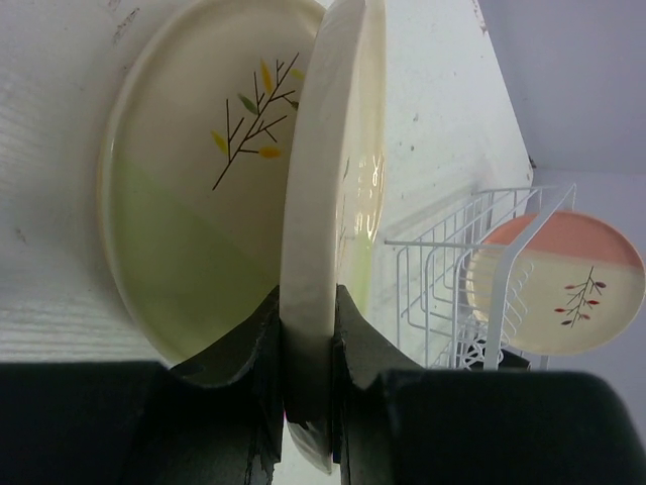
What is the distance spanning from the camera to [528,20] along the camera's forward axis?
18.98 inches

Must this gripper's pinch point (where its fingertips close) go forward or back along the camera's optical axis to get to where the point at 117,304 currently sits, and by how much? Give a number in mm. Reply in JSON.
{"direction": "forward", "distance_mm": 30}

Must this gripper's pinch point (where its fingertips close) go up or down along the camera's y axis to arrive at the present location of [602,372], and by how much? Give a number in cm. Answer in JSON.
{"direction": "down", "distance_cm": 20.8}

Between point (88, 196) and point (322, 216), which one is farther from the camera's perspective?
point (88, 196)

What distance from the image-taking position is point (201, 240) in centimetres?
18.0

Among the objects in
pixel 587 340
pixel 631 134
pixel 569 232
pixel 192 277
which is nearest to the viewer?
pixel 192 277

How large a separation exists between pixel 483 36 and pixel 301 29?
14.06 inches

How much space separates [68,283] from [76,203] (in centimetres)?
3.3

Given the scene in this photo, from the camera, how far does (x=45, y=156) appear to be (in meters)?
0.147

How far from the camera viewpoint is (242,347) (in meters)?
0.087

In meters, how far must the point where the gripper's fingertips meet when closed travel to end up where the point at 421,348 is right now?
0.364

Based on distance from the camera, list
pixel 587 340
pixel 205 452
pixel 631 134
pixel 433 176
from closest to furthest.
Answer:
pixel 205 452 → pixel 433 176 → pixel 587 340 → pixel 631 134

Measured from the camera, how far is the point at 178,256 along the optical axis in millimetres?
173

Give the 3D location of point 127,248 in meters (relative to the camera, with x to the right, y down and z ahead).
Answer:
(-0.082, 0.001, 0.159)

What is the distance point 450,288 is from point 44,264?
0.449 meters

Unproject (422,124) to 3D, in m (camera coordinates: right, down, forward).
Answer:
(0.091, -0.119, 0.385)

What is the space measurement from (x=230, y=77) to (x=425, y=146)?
258mm

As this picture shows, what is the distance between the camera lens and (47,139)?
0.146 metres

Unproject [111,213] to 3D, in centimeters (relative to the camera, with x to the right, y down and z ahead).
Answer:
(-8.5, -1.3, 15.3)

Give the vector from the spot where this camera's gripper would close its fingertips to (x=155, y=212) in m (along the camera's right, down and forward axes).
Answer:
(-0.064, -0.038, 0.015)

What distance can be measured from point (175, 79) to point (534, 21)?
1.619 ft

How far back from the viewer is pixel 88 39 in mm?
151

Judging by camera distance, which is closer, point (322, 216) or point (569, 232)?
point (322, 216)

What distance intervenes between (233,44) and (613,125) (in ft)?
2.239

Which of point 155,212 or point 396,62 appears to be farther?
point 396,62

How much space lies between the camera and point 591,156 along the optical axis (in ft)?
2.417

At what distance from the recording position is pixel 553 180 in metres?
0.846
